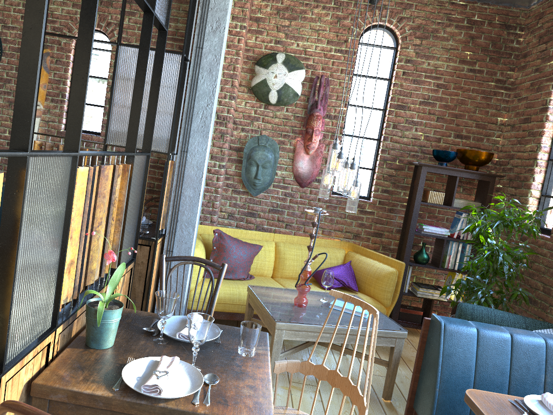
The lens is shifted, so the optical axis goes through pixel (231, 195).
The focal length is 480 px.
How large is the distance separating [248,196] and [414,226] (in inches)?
64.9

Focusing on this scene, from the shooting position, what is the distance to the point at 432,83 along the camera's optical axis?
15.6 feet

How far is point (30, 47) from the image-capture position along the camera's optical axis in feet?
3.91

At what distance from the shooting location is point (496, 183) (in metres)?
4.71

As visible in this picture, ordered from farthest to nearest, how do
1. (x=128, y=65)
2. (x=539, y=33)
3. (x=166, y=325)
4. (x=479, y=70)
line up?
(x=479, y=70)
(x=539, y=33)
(x=128, y=65)
(x=166, y=325)

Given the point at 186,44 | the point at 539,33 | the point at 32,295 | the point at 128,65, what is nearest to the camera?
the point at 32,295

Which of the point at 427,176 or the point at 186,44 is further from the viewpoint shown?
the point at 427,176

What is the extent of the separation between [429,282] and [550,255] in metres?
1.37

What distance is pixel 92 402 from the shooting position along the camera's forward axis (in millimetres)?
1440

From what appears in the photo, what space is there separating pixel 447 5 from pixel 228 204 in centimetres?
293

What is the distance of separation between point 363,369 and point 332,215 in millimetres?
1685

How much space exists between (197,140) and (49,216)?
2.04 metres

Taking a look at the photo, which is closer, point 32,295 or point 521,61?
point 32,295

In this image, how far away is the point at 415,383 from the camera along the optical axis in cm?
257

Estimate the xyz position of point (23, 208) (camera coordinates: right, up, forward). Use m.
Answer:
(-0.54, -0.04, 1.24)

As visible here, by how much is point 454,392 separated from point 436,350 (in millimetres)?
203

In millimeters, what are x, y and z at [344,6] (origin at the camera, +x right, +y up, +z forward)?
(1124, 1879, 4733)

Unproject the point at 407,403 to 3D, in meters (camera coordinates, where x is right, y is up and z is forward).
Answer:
(0.96, -1.13, 2.60)

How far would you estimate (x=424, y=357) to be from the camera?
2542 millimetres

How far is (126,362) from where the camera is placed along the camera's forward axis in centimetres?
167

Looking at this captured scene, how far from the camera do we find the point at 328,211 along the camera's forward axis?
4917 millimetres

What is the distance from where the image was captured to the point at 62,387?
1445 mm

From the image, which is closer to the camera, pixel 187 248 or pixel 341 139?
pixel 187 248
